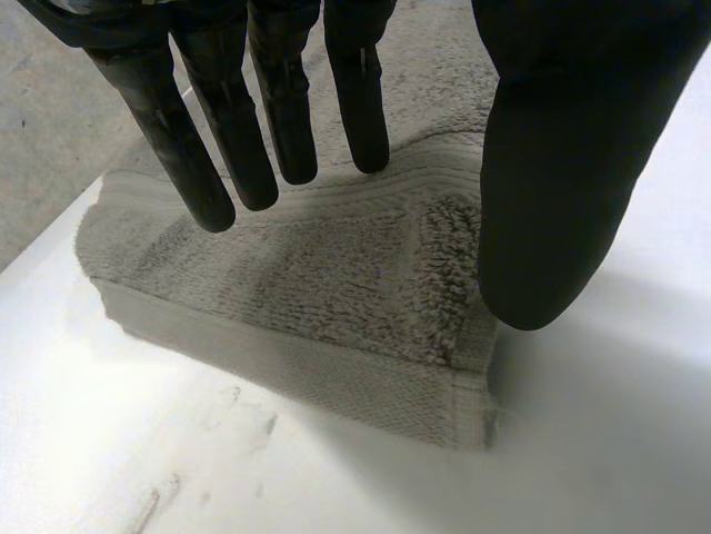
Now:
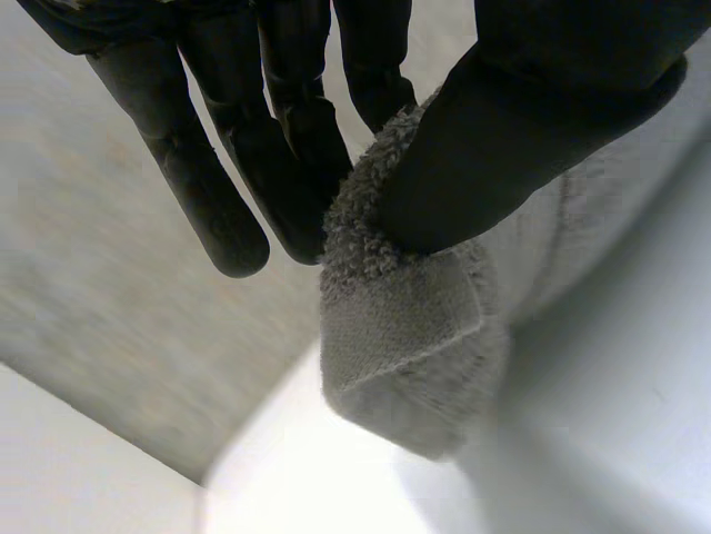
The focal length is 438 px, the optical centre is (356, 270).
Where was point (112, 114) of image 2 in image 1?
out of view
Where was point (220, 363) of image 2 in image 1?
out of view
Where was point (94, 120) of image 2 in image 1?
out of view
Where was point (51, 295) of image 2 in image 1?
out of view
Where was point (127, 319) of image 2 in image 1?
out of view
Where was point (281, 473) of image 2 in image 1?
out of view
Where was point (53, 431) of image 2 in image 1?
out of view
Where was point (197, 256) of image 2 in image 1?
out of view
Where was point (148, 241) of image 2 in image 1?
out of view
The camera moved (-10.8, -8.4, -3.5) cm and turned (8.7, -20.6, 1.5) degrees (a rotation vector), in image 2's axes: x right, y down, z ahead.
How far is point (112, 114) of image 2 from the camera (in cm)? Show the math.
Match in image 1: out of view, so can't triangulate
Depth ≈ 59.8 cm
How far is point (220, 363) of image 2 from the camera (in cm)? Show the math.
Match in image 1: out of view, so can't triangulate
Depth ≈ 68.0 cm
